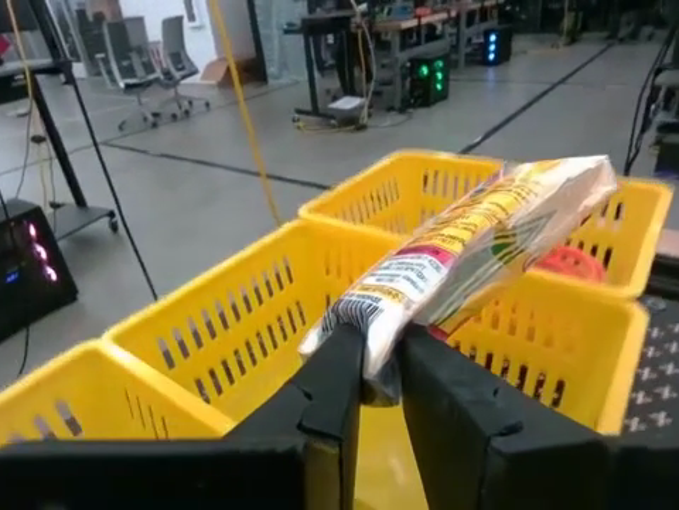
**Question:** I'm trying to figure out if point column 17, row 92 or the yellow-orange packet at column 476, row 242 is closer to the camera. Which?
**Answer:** That would be the yellow-orange packet at column 476, row 242.

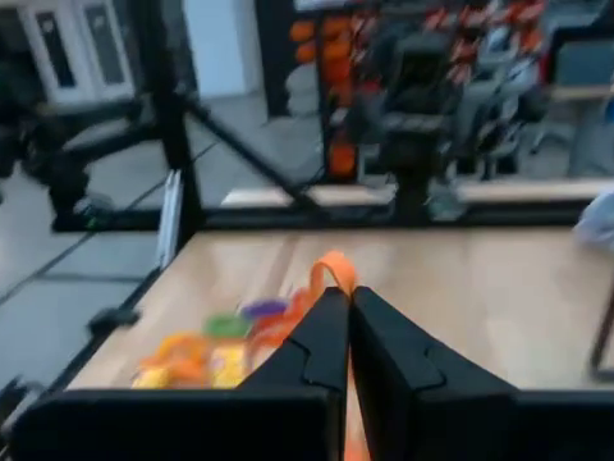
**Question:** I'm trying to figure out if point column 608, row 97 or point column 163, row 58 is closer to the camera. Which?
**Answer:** That would be point column 163, row 58.

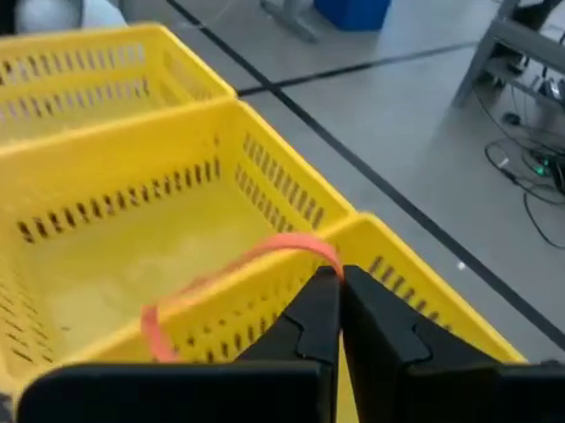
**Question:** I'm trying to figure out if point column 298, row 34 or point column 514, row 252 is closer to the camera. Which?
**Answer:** That would be point column 514, row 252.

